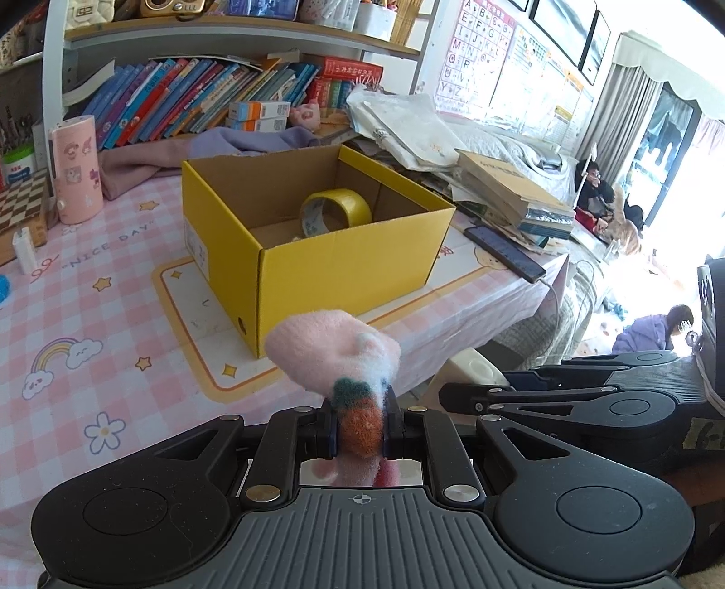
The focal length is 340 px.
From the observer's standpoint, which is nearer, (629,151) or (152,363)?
(152,363)

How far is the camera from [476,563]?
0.041 meters

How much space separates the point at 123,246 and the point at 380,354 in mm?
406

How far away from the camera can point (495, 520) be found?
5.1 cm

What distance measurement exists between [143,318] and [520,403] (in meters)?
0.334

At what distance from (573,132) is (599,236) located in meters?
1.259

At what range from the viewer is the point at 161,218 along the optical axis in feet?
1.407

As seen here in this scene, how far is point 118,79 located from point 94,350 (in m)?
0.602

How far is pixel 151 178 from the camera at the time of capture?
20.43 inches

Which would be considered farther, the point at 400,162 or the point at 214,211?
the point at 400,162

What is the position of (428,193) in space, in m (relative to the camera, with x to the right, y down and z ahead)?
(0.076, -0.140, 0.376)

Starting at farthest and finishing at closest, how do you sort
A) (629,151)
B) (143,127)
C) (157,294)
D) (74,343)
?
(629,151)
(143,127)
(157,294)
(74,343)

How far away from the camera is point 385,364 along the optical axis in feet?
0.475

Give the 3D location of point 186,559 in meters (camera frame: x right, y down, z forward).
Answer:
(-0.029, 0.040, 0.039)

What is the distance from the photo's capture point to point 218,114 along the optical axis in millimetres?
649

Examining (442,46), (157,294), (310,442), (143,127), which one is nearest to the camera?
(310,442)

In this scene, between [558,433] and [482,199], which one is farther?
[482,199]

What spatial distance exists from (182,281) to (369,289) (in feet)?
0.696

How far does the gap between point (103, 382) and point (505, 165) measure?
2.830ft

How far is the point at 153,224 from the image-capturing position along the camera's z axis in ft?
1.360

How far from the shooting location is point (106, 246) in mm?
356

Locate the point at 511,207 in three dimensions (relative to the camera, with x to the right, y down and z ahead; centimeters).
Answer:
(28.6, -20.3, 59.2)

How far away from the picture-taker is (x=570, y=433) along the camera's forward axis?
102mm
